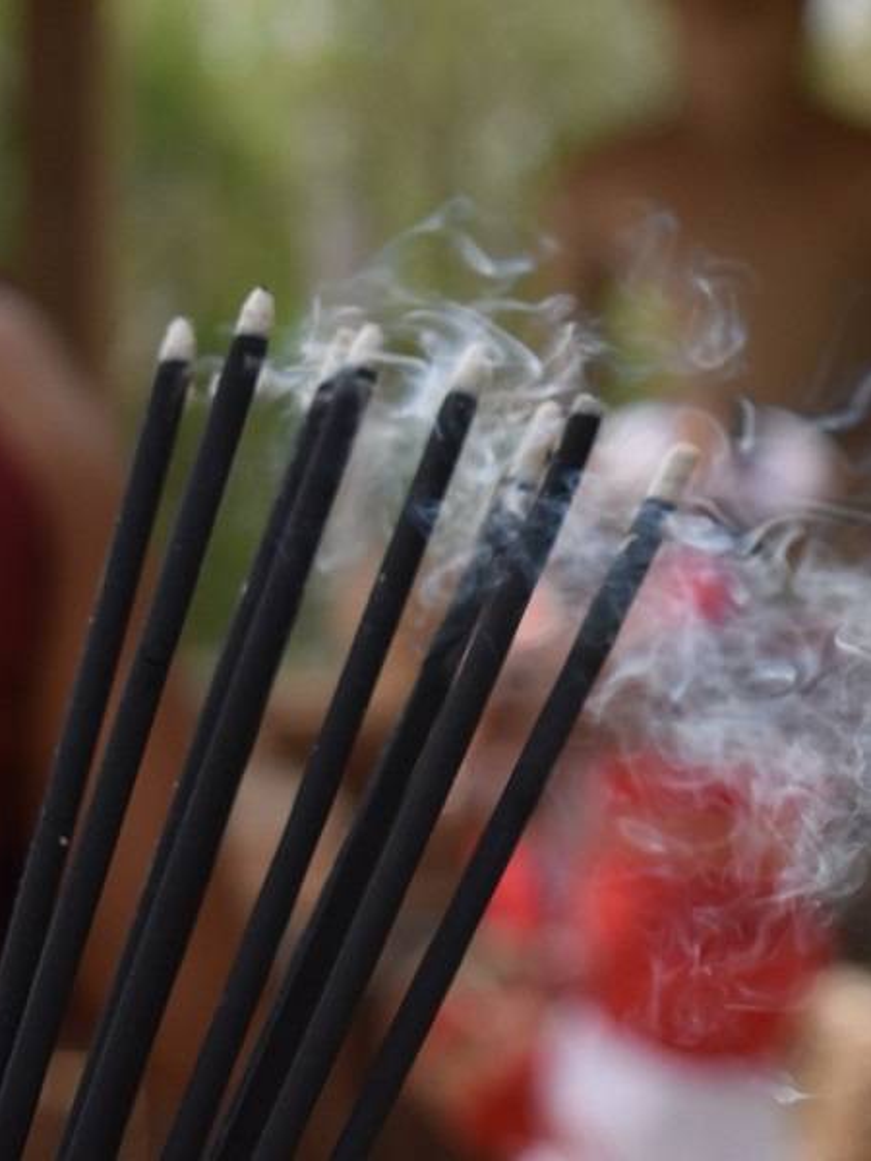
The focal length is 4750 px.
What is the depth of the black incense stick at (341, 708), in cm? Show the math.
Opposite edges: (478, 357), (183, 1160)
True span ≈ 7.9 cm
Span in pixels = √((478 − 183)² + (1160 − 357)²) = 855 px
Depth = focal length × true span ÷ span in pixels = 4750 × 7.9 ÷ 855 = 43.9 cm
